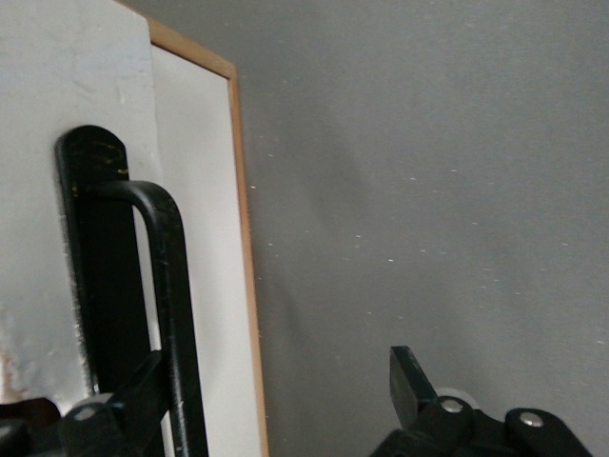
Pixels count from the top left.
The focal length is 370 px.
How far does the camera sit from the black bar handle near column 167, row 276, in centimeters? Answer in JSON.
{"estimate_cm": 12.6}

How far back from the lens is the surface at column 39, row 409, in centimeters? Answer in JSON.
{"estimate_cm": 12.8}

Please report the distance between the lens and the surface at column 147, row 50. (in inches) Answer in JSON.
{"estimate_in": 6.7}

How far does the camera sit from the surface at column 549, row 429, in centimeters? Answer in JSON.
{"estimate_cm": 9.3}

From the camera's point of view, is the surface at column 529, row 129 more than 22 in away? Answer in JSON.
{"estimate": false}

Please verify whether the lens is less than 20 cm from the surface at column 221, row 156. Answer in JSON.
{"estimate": false}

